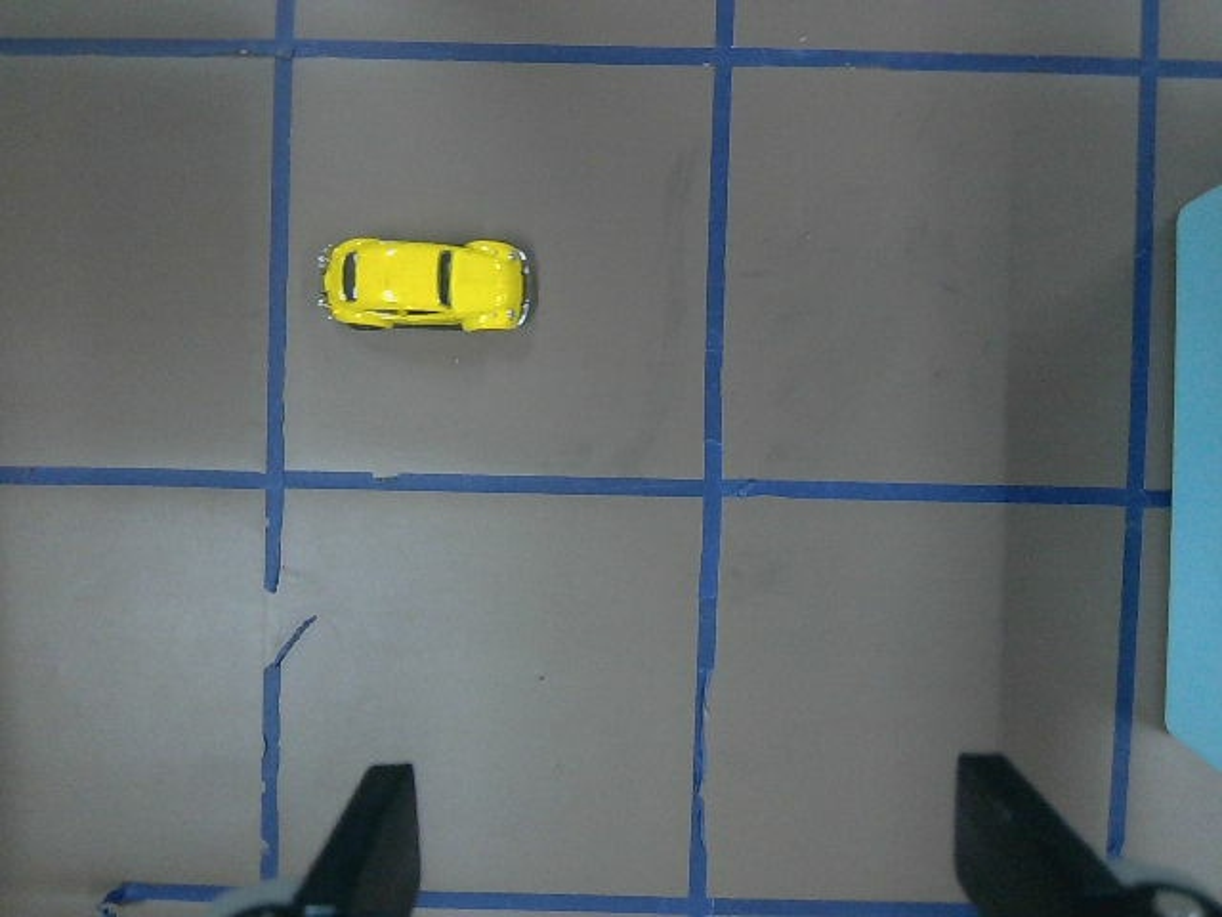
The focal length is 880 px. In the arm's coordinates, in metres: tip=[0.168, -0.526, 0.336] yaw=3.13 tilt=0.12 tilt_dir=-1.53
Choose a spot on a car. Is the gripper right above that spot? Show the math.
Car: at (379, 281)
Going straight down, the gripper lands at: (643, 575)
Error right in the image ~ -0.138 m
Error up in the image ~ 0.160 m
Image right, in the arm's axes = (cos(yaw), sin(yaw)) = (cos(3.13), sin(3.13)) = (-1.000, 0.012)
Image up, in the arm's axes = (-sin(yaw), cos(yaw)) = (-0.012, -1.000)
Move = error right * image right + error up * image up = -0.138 * (-1.000, 0.012) + 0.160 * (-0.012, -1.000) = (0.136, -0.162) m
Goal = tip + move = (0.168, -0.526) + (0.136, -0.162) = (0.304, -0.688) m
Length of the move = sqrt(0.136**2 + (-0.162)**2) = 0.212 m
Lined up (within 0.02 m)? 0.212 >= 0.02, so no
